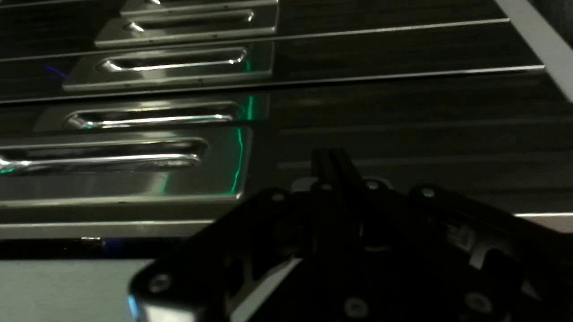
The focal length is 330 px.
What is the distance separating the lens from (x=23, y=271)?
7.81 inches

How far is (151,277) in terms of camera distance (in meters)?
0.089

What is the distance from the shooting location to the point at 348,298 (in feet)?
0.240

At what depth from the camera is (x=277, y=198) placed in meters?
0.127

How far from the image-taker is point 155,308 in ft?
0.262

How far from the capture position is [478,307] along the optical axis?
7.1cm
